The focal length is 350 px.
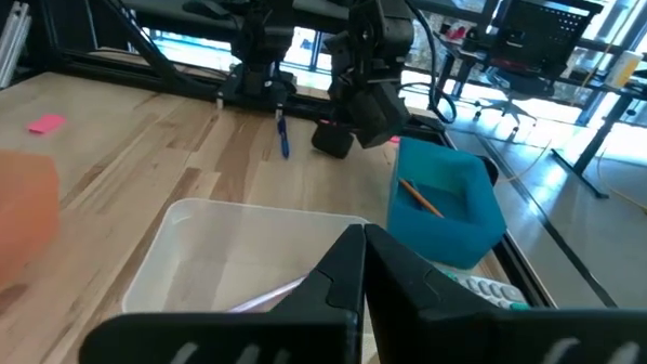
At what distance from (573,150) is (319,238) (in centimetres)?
377.5

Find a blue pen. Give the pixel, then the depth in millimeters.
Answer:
(284, 134), 587 millimeters

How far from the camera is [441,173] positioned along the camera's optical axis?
0.551m

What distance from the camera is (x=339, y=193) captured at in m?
0.490

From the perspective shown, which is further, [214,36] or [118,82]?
[214,36]

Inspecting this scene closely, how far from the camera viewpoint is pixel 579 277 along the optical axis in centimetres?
179.8

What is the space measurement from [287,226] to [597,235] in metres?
2.567

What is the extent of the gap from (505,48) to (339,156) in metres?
2.008

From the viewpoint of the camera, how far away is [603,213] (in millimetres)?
2421

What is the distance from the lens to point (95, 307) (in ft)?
0.948

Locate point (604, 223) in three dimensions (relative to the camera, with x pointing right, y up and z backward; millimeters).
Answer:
(1907, -283, -2311)

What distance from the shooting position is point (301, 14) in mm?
947

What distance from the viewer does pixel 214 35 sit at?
92.1 cm

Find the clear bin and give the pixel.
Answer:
(214,252)

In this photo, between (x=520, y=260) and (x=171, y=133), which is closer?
(x=520, y=260)

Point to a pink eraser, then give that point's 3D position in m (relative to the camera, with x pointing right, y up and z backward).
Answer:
(47, 124), at (-0.384, 0.080, -0.492)

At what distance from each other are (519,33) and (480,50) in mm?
232

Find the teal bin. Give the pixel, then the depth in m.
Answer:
[444,204], 0.509 m

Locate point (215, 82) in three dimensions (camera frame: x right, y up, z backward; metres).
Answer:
(-0.207, 0.191, -0.678)

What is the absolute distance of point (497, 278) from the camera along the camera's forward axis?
1.312 feet
